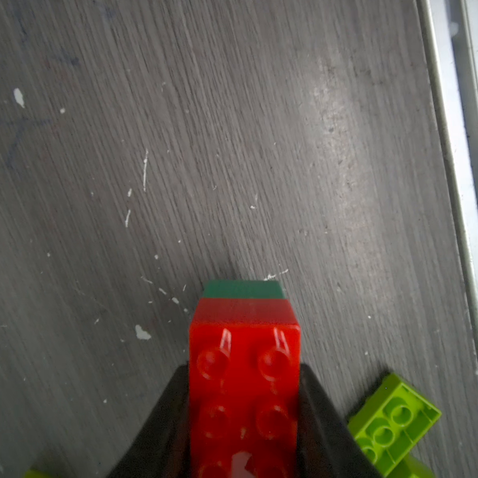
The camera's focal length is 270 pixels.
In the gripper's own frame, the half-built carrot seen at (244,331)'s up/down displacement from the approach line is 3.4cm up.
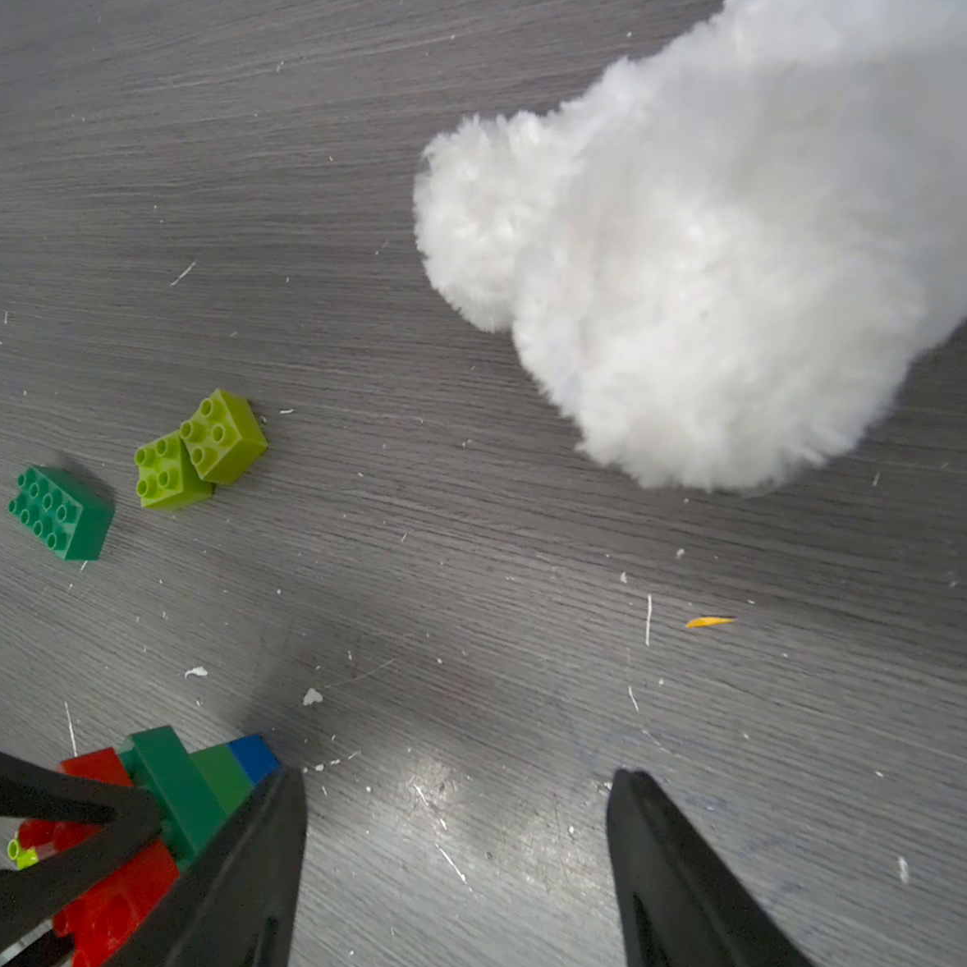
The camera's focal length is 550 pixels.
In the gripper's own frame, the teddy bear's up/down displacement from the approach line is 7.9cm up.
